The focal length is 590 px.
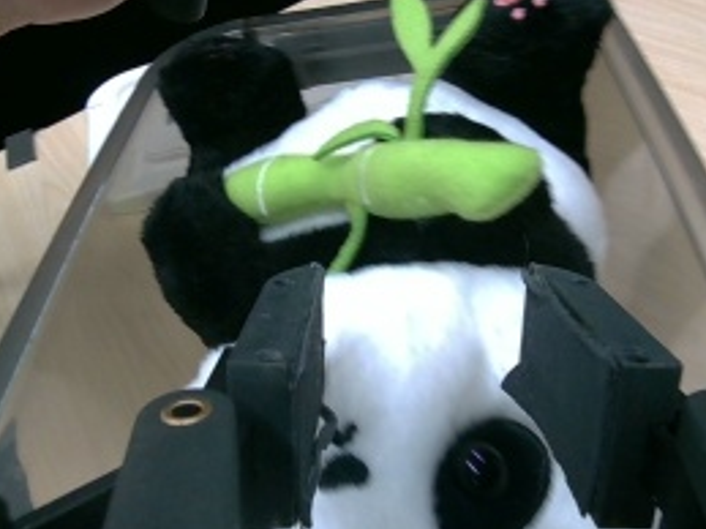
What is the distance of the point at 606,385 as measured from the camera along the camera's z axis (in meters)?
0.070

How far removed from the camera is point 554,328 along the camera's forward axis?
85 millimetres

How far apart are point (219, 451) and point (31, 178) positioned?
1.396 feet

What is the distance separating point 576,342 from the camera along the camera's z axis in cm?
7.8

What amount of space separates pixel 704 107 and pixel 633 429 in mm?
345

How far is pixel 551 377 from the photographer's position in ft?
0.281

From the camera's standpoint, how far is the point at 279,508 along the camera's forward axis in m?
0.077

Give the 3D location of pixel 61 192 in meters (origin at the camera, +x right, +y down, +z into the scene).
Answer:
(-0.196, -0.049, 0.406)

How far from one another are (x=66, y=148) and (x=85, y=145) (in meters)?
0.015

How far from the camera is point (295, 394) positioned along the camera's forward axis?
0.075 metres

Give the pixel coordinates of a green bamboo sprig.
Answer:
[396, 178]

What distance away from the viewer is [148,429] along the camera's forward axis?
0.066 m

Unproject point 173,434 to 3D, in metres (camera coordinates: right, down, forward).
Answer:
(-0.020, 0.019, 0.065)

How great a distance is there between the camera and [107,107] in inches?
17.69

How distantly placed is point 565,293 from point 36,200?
402 mm
